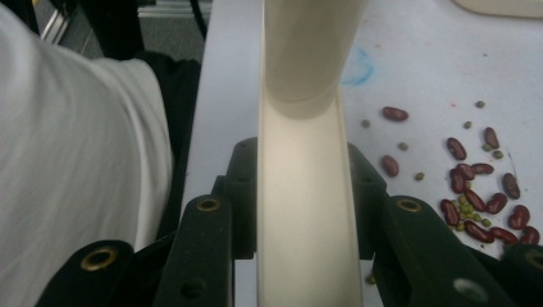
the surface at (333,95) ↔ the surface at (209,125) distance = 11 centimetres
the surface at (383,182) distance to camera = 8 centimetres
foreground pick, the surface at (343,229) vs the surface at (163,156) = the surface at (343,229)
